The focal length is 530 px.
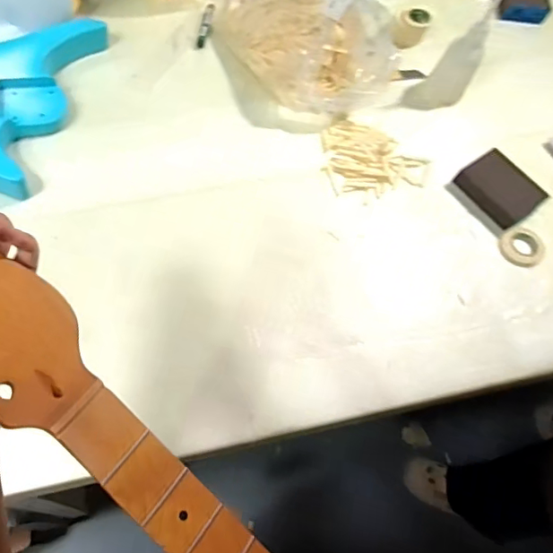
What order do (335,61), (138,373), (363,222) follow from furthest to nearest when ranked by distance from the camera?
1. (335,61)
2. (363,222)
3. (138,373)

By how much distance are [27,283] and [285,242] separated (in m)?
0.418

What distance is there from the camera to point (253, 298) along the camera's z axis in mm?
642

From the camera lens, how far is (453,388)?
64.5 cm

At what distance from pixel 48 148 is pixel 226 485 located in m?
0.853

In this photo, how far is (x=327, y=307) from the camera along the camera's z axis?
66.5cm

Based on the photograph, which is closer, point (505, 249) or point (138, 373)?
point (138, 373)

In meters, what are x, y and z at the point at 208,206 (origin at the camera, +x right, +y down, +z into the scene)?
(-0.093, -0.090, 0.693)

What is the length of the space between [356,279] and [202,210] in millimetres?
214

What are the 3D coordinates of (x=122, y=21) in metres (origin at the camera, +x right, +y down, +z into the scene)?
(-0.238, -0.384, 0.798)

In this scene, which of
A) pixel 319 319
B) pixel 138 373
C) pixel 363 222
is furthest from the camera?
pixel 363 222

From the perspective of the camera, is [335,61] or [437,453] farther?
[437,453]

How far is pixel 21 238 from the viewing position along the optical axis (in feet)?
0.971

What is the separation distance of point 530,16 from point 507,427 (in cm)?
90.1

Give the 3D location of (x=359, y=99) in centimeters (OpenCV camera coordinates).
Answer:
(10.5, -24.1, 78.2)

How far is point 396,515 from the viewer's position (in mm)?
1224

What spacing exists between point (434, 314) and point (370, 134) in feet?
0.881

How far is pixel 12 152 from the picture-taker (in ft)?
2.142

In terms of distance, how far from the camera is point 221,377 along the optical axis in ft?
1.948

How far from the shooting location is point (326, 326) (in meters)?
0.653

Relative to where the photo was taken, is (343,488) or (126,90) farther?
(343,488)

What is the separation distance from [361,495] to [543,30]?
0.956 m

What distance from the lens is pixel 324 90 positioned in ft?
2.580
